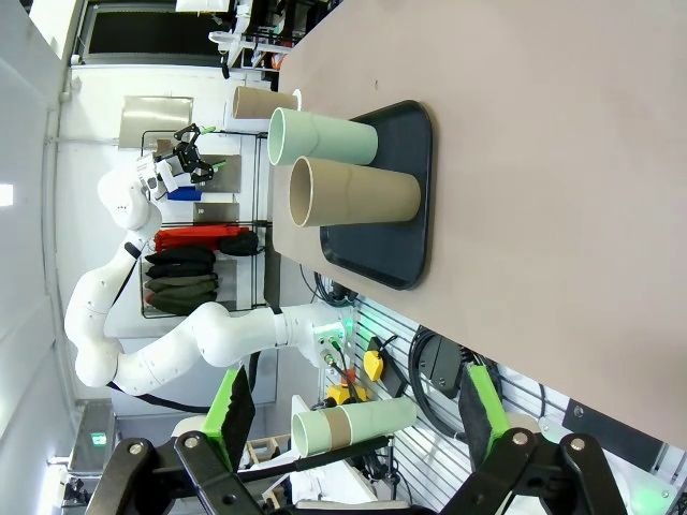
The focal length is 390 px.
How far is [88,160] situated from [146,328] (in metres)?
2.03

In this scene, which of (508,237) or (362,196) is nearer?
(508,237)

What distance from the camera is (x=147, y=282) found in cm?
369.6

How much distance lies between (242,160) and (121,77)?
5.821 ft

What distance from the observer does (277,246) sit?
1.11m

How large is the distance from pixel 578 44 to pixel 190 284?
13.164 feet

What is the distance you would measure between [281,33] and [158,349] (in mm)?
2804

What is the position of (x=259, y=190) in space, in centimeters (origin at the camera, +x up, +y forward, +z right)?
(88.4, 431.1, -97.6)

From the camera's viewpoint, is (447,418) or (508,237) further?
(447,418)

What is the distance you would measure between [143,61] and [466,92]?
4.52m

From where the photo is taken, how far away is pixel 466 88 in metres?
0.41

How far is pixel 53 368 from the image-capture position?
3286 millimetres

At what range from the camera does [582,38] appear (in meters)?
0.26

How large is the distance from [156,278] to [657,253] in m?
4.09

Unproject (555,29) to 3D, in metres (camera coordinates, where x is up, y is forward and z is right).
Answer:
(0.230, 0.286, 0.204)

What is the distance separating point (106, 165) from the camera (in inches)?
143.97

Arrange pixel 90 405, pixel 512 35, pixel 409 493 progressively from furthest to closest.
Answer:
pixel 90 405
pixel 409 493
pixel 512 35

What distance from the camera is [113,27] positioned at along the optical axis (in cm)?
330.4

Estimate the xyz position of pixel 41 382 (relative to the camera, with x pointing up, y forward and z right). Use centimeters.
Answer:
(-112.4, 286.4, -297.4)

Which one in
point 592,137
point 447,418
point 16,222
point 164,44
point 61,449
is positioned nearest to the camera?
point 592,137

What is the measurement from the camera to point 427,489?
72.9 cm

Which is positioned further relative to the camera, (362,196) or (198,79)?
(198,79)

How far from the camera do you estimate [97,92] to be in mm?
3432
